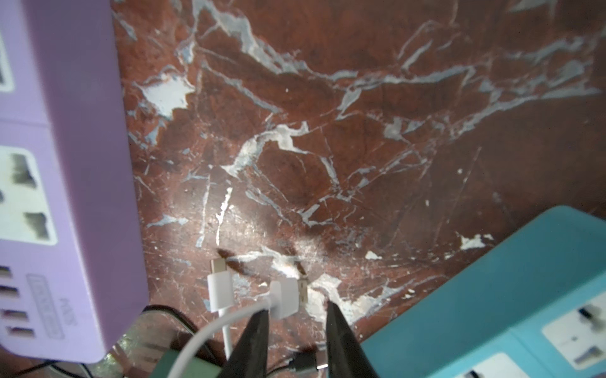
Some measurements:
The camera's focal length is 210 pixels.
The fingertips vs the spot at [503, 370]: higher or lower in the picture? higher
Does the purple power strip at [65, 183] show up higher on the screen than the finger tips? yes
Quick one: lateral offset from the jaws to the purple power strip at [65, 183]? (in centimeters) left 7.9 cm
